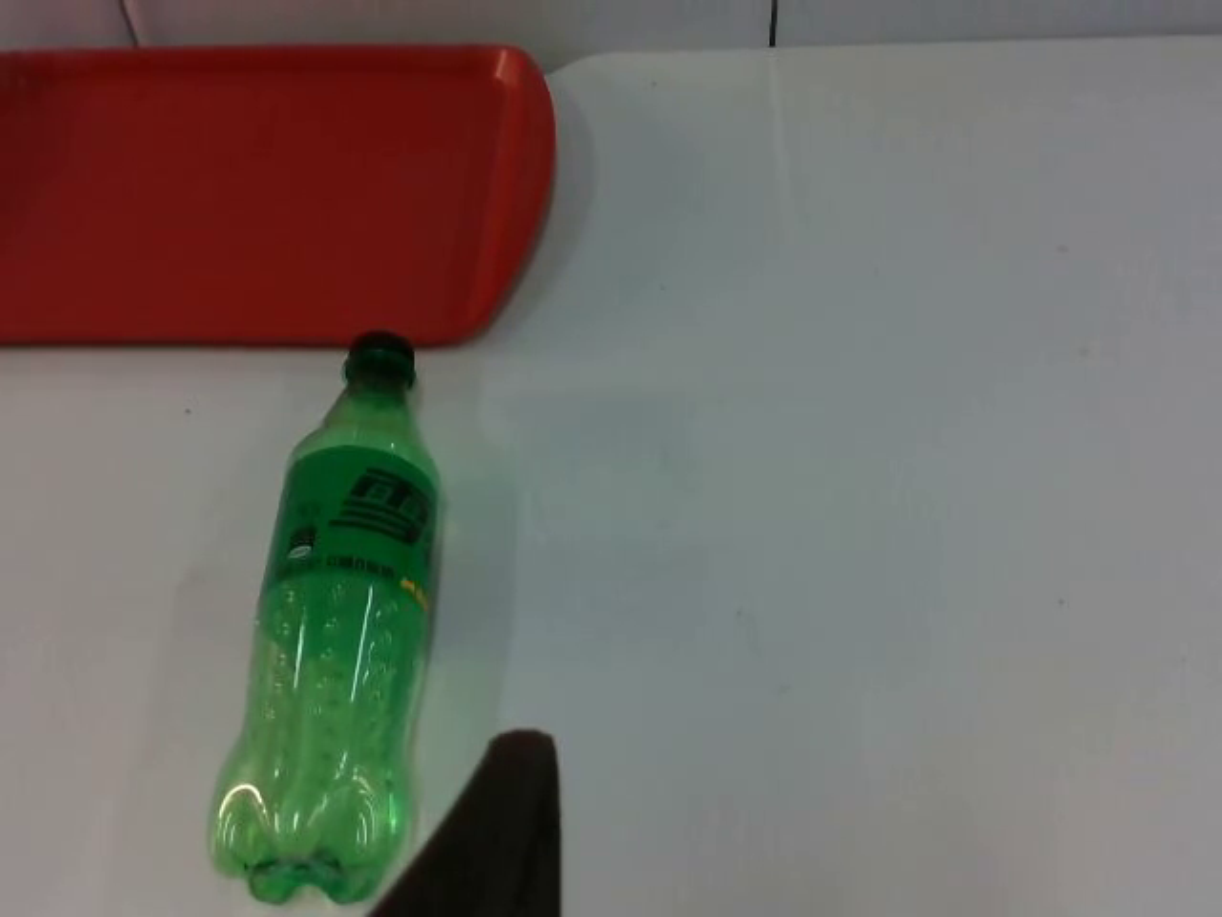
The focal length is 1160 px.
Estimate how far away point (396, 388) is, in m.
0.507
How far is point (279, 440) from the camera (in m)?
0.536
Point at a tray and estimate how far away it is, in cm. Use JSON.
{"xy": [201, 195], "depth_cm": 64.8}
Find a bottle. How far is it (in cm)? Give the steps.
Location: (312, 807)
Endpoints: (259, 602), (427, 640)
Apparent size = √((427 − 259)² + (640 − 602)²) = 172 px
Real size ≈ 6.1 cm
Depth = focal length × real size / apparent size = 1160 × 6.1 / 172 = 41.1 cm
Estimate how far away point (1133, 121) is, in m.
0.676
